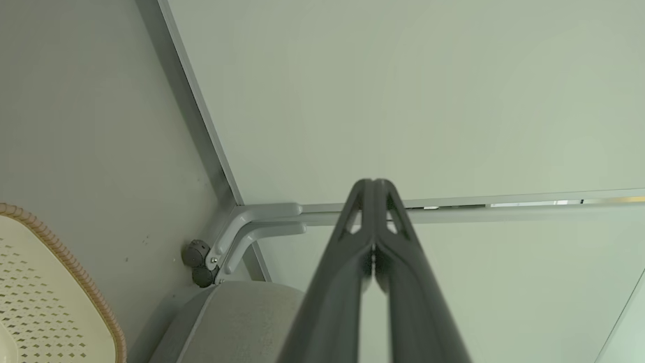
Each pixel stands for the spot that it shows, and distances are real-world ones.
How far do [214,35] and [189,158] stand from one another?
0.311 m

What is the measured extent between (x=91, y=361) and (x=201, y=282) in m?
0.392

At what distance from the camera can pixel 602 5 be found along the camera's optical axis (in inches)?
21.04

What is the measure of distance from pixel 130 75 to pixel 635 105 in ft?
3.367

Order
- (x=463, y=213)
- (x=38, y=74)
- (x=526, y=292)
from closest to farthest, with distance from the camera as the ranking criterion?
(x=38, y=74)
(x=463, y=213)
(x=526, y=292)

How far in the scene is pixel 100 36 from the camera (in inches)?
24.93

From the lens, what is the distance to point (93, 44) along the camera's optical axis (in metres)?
0.619

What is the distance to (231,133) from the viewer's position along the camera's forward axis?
0.836m

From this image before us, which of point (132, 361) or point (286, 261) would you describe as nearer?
point (132, 361)

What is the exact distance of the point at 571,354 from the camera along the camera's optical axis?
116.4 cm

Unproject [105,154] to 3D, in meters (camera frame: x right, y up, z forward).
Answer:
(-0.379, 0.048, 0.638)

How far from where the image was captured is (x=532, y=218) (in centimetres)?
83.8

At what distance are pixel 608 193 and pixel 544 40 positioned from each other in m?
0.442

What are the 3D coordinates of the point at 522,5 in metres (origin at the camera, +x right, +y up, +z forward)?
(0.361, 0.319, 0.565)

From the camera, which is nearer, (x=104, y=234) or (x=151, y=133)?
(x=104, y=234)

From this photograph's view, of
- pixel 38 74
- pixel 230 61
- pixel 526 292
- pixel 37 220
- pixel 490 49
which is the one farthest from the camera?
pixel 526 292

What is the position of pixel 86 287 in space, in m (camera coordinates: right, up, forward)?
(-0.271, -0.122, 0.421)

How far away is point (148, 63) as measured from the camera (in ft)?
2.456

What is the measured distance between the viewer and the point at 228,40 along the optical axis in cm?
70.5

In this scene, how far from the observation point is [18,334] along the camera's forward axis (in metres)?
0.461

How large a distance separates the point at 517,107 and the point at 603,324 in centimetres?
91.2

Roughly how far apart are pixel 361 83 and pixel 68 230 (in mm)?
572
